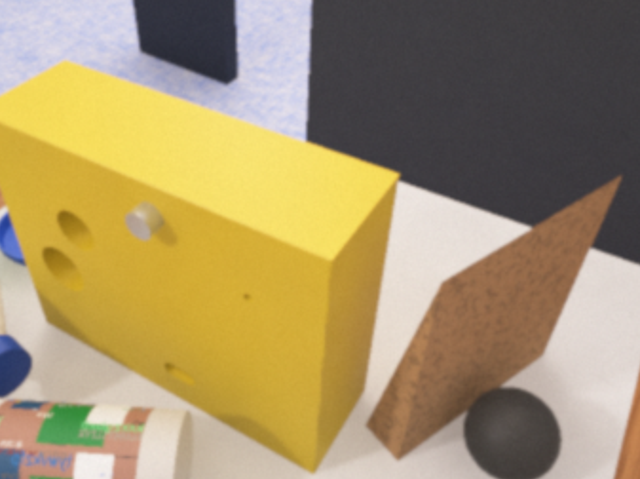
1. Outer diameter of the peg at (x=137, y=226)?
1.3 cm
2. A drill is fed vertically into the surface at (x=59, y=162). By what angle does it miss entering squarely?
90°
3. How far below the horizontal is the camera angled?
42°
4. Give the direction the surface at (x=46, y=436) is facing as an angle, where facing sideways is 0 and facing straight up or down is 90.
83°
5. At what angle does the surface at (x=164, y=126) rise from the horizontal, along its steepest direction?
0°
